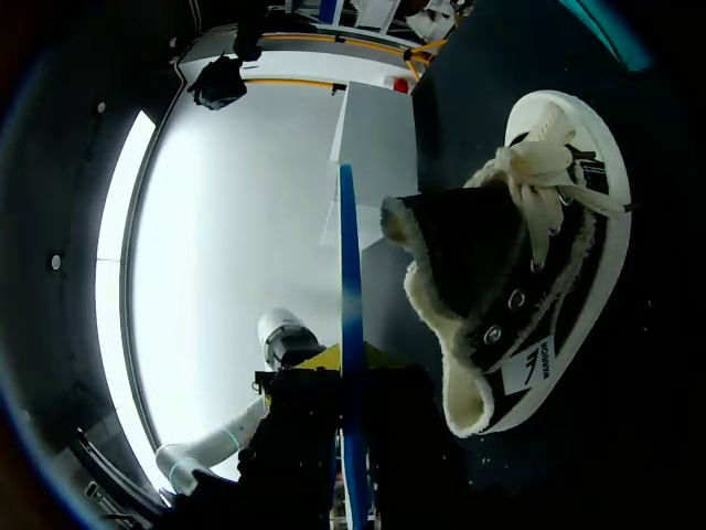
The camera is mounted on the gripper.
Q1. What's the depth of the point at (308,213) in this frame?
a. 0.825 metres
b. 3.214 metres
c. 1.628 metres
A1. c

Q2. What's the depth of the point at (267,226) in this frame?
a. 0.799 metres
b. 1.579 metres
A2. b

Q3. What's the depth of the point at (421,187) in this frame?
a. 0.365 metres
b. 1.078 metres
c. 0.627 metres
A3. a

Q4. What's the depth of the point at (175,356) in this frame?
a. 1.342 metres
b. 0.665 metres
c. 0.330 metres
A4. a

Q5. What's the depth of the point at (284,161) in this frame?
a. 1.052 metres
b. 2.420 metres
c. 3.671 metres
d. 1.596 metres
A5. d

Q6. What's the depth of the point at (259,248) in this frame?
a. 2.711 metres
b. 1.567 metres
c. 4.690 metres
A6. b

